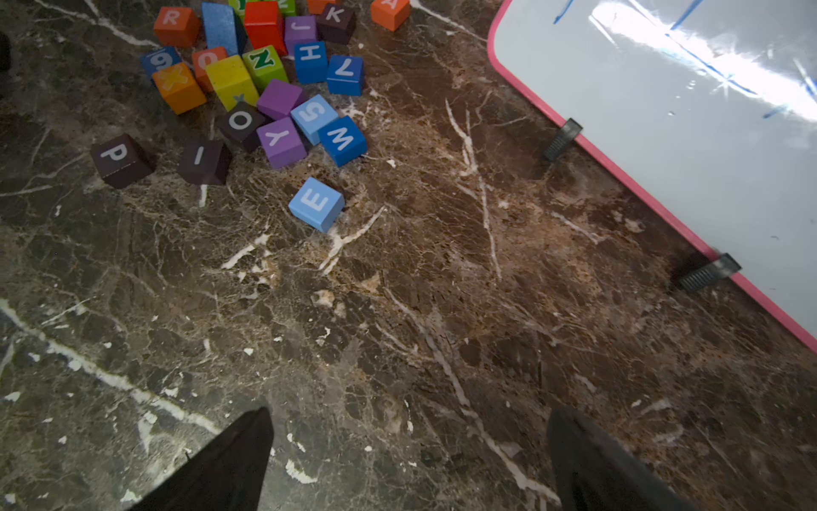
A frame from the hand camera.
[request] When pixel columns are numbered from the left, which object has the smaller column index, the blue block @ (316, 205) or the orange cube @ (174, 80)?
(a) the orange cube (b) the blue block
[reply] (a) the orange cube
[request] After mirroring the image top-to-bottom, which would appear higher, the blue block @ (316, 205) or the orange cube @ (174, 80)?
(a) the orange cube (b) the blue block
[reply] (b) the blue block
